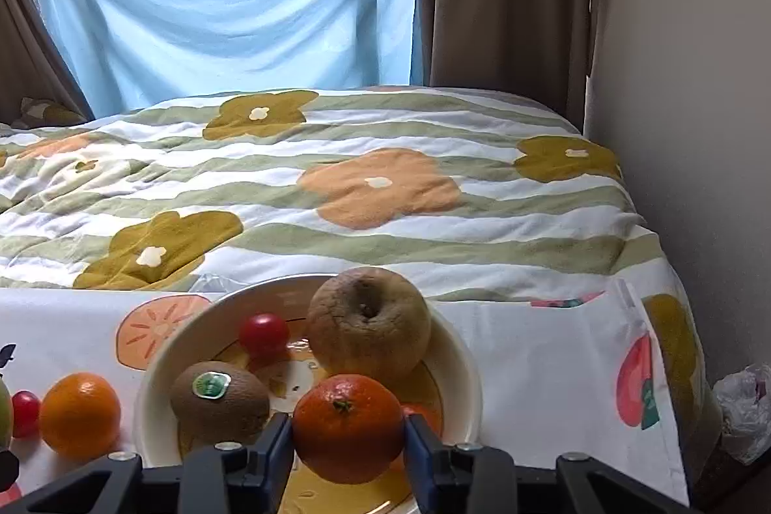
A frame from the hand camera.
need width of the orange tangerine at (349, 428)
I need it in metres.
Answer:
about 0.030 m
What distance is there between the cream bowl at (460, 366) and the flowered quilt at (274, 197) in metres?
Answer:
about 0.632 m
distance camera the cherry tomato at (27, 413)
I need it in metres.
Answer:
about 0.282 m
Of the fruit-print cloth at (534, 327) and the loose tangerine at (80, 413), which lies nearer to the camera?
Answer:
the loose tangerine
